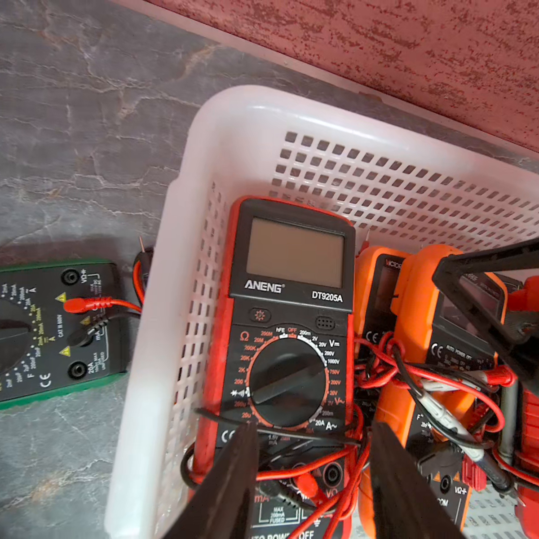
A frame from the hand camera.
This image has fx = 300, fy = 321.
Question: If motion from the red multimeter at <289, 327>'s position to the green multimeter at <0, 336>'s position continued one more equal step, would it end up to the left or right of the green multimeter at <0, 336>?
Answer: left

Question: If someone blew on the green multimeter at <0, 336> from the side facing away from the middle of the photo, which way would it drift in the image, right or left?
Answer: right

